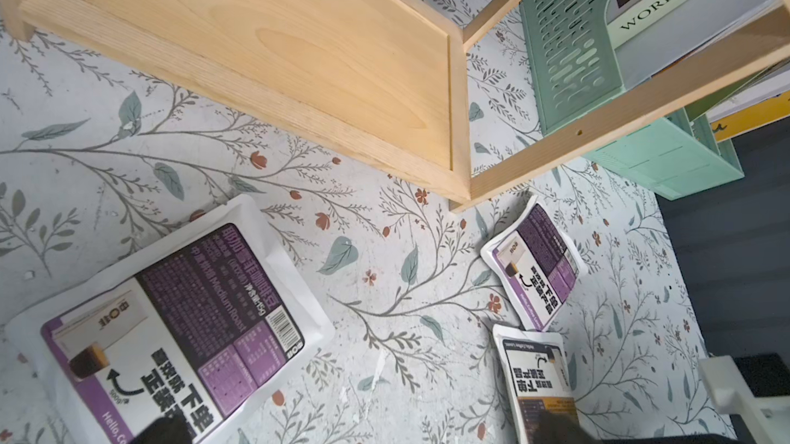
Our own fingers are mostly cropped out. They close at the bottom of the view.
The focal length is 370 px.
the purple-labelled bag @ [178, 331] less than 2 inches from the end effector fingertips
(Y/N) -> N
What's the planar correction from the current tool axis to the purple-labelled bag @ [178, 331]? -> 3.4 inches left, 1.4 inches down
